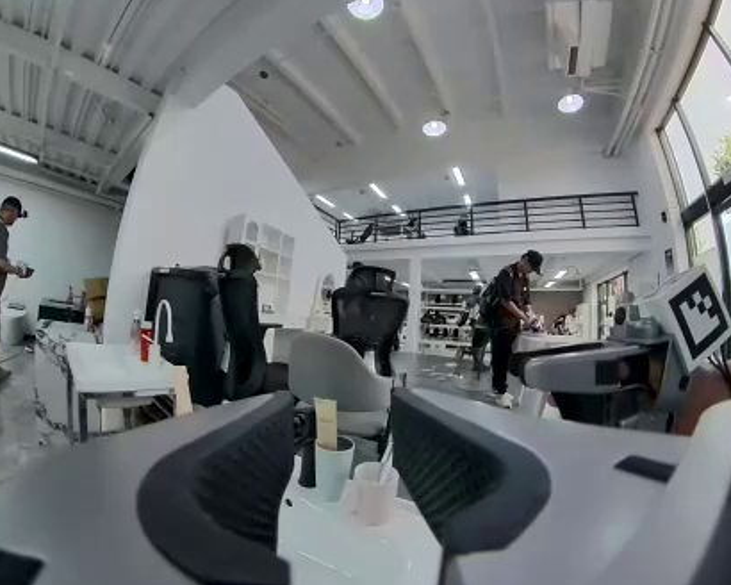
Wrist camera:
<question>How much further from the lens than the spot at pixel 195,98 is the spot at pixel 213,200? Spell it out.</question>
<answer>One hundred seventeen centimetres.</answer>
<question>How far is the spot at pixel 213,200 to the spot at pixel 282,279? Spell it out.</question>
<answer>One hundred thirty-eight centimetres.</answer>
<question>Any idea how far the spot at pixel 434,314 is from the spot at pixel 510,295? Spell it out.</question>
<answer>Four hundred seven centimetres.</answer>
<question>Identify the one closer to the camera: the spot at pixel 282,279 or the spot at pixel 484,59.</question>
<answer>The spot at pixel 282,279.</answer>
